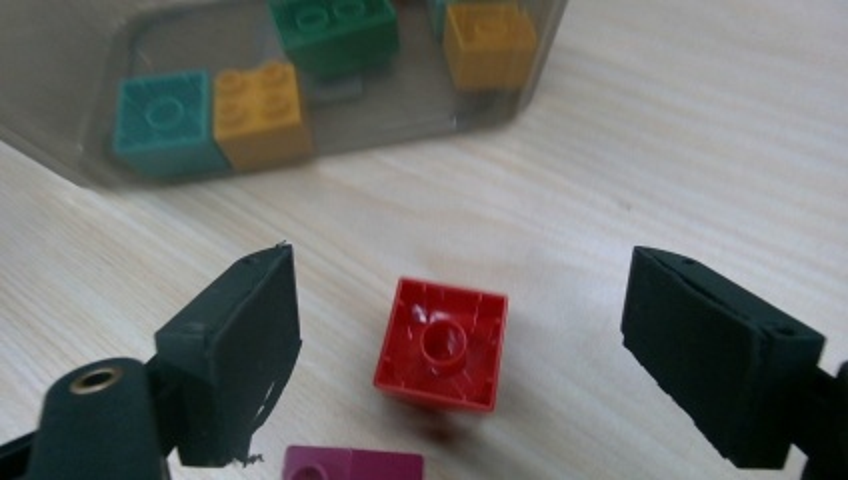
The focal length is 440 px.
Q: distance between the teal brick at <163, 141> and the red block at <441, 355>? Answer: Approx. 12.3cm
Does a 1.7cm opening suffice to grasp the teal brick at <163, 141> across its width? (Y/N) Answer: N
